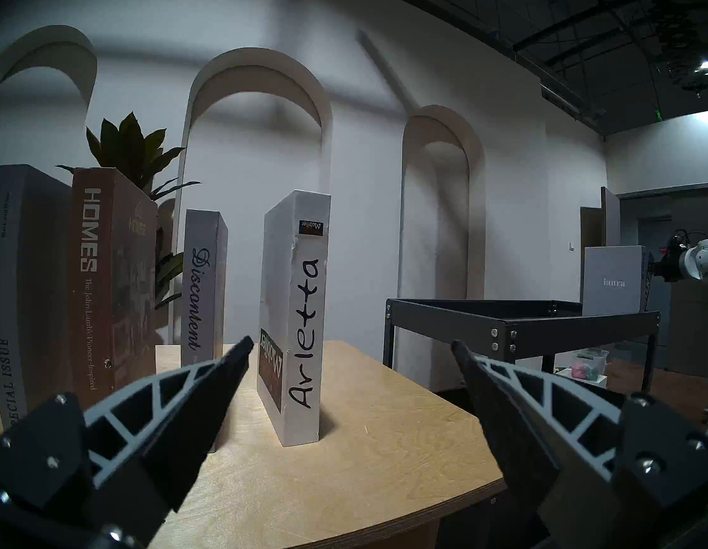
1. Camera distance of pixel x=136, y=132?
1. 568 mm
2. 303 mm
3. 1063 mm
3. 1063 mm
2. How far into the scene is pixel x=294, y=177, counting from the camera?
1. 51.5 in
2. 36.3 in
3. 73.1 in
3. 73.1 in
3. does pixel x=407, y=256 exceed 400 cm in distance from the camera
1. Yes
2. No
2. No
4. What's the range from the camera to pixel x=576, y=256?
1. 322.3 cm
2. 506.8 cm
1. 322.3 cm
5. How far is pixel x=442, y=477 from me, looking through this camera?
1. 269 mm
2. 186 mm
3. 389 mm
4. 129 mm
1. 269 mm
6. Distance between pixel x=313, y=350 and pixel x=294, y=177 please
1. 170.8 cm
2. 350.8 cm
1. 170.8 cm
